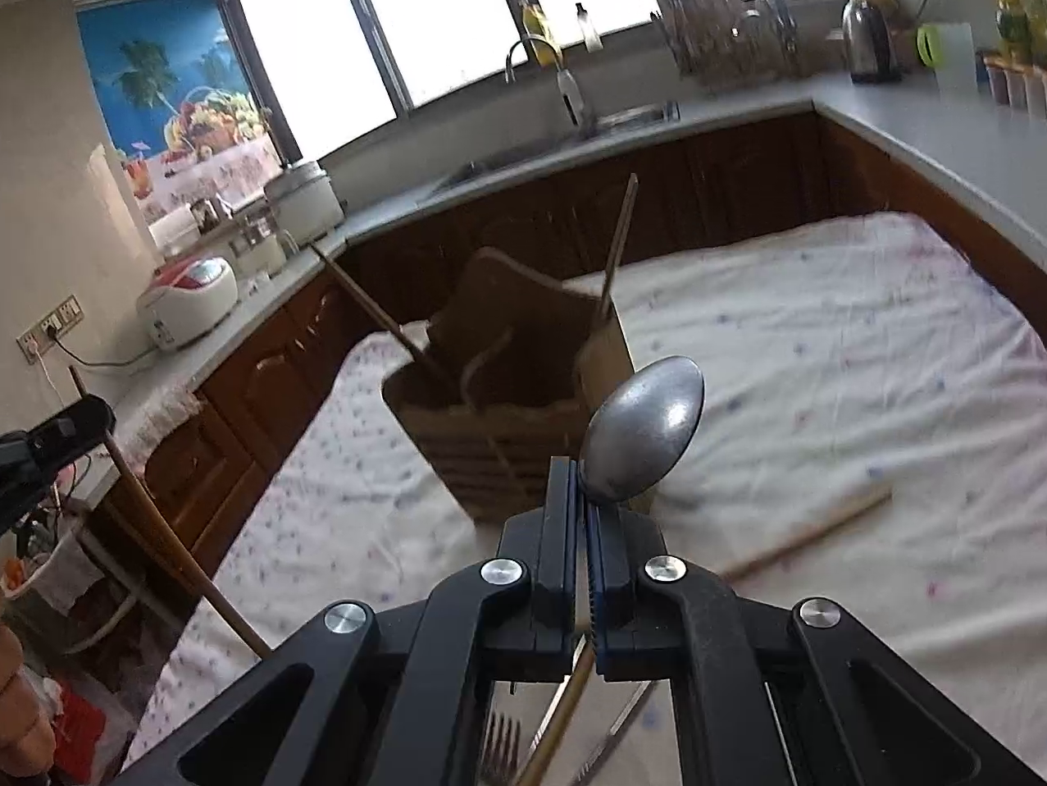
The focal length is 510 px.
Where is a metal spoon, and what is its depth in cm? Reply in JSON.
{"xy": [642, 430], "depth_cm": 10.1}
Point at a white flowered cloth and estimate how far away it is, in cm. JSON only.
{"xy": [856, 356], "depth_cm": 37.2}
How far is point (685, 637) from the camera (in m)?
0.065
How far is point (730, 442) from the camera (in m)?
0.354
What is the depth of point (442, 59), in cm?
181.9
